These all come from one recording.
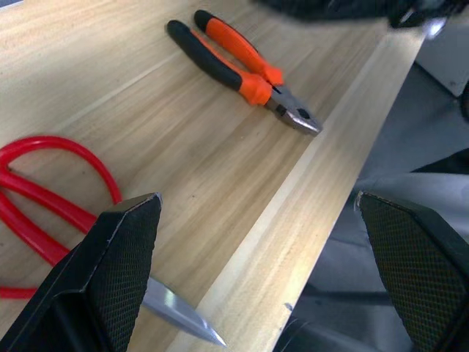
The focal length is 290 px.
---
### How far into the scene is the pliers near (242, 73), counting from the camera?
0.242 meters

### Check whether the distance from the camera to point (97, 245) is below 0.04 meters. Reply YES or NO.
NO

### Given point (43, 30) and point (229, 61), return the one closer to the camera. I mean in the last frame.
point (43, 30)

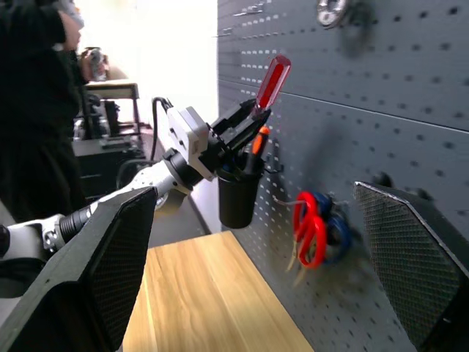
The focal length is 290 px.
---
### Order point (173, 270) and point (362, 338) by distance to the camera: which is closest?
point (362, 338)

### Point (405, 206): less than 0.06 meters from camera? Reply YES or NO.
NO

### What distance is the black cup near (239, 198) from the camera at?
0.460 meters

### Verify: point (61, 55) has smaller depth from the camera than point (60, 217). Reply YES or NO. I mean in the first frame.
NO

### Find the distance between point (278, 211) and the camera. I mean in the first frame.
0.225 meters

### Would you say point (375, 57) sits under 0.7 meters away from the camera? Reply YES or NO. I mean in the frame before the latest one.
YES

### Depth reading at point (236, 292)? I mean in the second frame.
0.584 meters

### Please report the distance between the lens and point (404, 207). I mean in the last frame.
0.076 meters

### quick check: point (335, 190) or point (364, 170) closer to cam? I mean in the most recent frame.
point (364, 170)

